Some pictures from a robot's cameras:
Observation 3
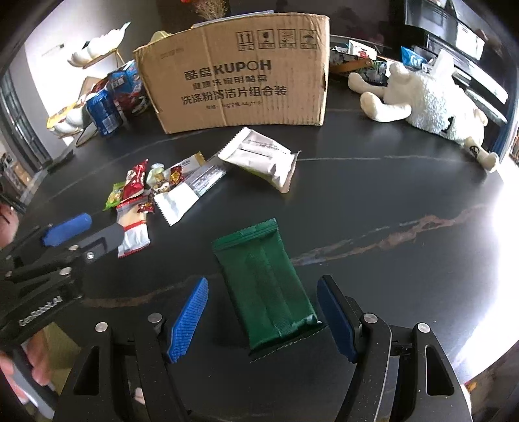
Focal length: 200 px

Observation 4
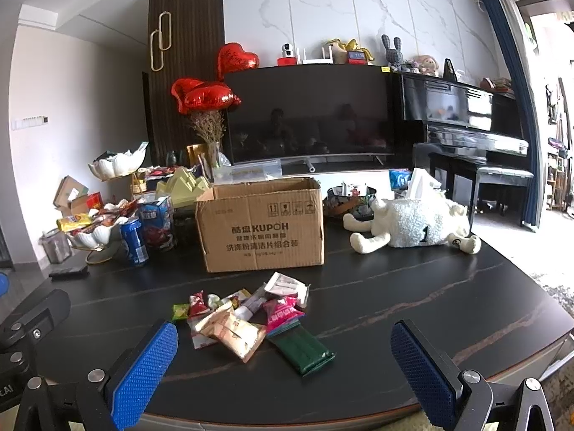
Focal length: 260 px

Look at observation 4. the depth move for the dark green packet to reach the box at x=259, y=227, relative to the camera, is farther
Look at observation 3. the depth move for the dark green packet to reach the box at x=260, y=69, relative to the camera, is farther
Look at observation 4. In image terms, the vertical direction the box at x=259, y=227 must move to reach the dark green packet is down.
